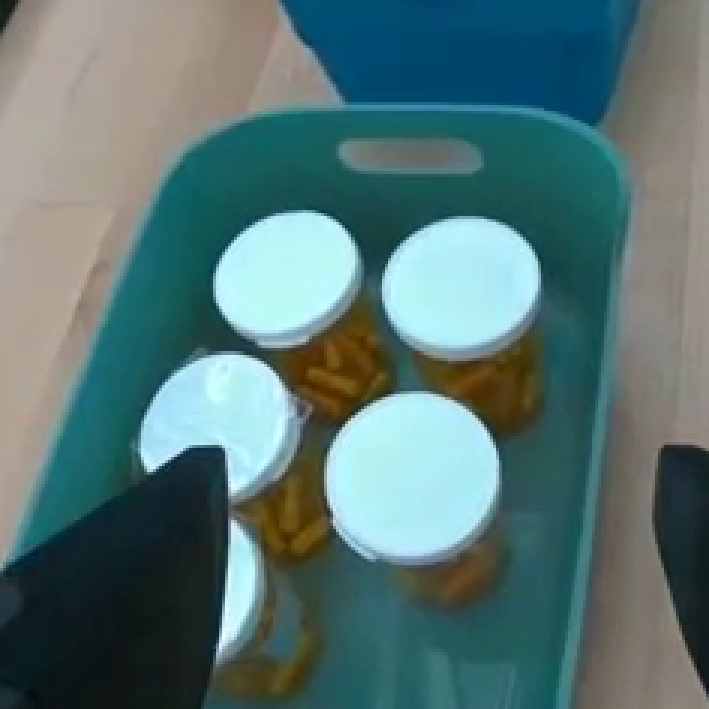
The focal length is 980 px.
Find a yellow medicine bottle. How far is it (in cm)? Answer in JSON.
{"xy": [286, 283], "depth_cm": 28.7}
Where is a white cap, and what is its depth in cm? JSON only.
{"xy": [416, 452], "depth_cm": 24.9}
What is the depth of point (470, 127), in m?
0.292
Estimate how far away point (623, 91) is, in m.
0.383
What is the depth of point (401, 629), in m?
0.294
